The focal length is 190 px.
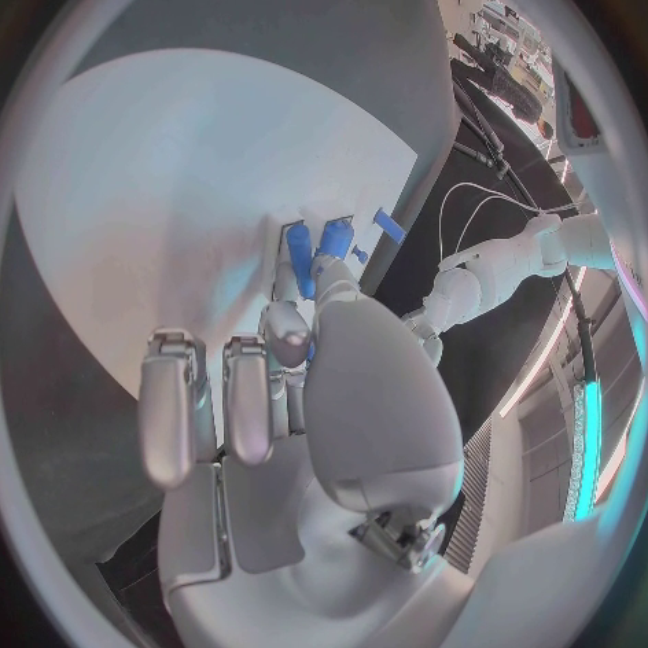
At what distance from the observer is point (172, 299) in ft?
0.264

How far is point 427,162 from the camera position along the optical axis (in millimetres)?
312

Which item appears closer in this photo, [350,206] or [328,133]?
[328,133]

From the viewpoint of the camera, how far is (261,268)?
130 millimetres

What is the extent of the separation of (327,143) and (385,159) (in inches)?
4.27

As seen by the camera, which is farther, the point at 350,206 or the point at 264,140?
the point at 350,206

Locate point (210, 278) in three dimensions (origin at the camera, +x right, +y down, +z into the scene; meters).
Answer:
(-0.067, -0.022, 0.097)

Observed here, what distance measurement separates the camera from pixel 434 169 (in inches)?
15.94

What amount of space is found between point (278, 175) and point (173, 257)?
0.066 meters

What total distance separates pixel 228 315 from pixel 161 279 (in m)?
0.062

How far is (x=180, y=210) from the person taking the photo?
0.060 metres

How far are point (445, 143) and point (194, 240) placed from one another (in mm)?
592

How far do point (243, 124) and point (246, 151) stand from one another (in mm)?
11

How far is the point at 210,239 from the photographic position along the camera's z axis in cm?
8.2

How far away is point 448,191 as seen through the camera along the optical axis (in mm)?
537

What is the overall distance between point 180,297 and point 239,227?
4.6cm

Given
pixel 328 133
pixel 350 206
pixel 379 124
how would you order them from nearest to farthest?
pixel 328 133, pixel 379 124, pixel 350 206

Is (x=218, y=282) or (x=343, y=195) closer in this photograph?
(x=218, y=282)

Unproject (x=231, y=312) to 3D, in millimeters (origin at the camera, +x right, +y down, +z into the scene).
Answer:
(-71, -7, 131)

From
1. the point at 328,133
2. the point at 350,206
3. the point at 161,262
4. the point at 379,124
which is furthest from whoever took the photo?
the point at 350,206

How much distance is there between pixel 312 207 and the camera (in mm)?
132

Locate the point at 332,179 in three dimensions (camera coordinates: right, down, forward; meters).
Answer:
(0.008, -0.092, 0.130)

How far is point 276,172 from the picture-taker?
0.293ft
